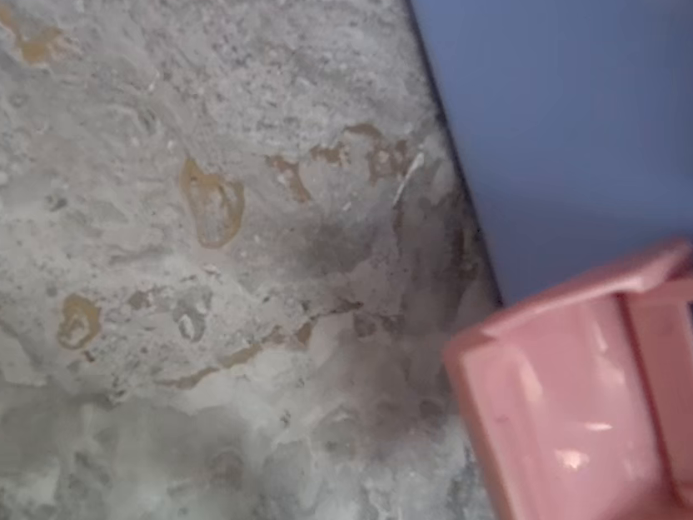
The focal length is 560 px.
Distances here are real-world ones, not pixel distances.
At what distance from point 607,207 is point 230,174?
7.2 cm

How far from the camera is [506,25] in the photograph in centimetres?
12.0

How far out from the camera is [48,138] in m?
0.10

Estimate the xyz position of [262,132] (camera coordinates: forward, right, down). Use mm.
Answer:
(119, -19, -24)

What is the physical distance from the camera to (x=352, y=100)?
133 mm

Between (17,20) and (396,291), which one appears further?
(396,291)

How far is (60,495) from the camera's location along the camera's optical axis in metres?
0.09

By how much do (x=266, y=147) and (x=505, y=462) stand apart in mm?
72

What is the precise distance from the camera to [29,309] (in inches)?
3.53

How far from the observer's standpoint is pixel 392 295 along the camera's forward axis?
13.4 centimetres

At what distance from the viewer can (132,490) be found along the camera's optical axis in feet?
0.31

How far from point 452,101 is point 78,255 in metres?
0.09

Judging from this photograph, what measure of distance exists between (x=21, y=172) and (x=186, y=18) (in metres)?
0.04

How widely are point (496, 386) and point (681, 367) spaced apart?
0.03m

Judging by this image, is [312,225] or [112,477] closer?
[112,477]

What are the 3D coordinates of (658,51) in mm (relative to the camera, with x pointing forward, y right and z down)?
(97, 46, -29)

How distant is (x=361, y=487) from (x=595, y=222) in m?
0.07

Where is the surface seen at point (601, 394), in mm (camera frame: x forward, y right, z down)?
(105, 43, 23)

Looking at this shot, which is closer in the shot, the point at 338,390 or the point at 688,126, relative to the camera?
the point at 688,126

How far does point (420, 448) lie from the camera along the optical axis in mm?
133

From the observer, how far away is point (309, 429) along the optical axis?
0.385 feet
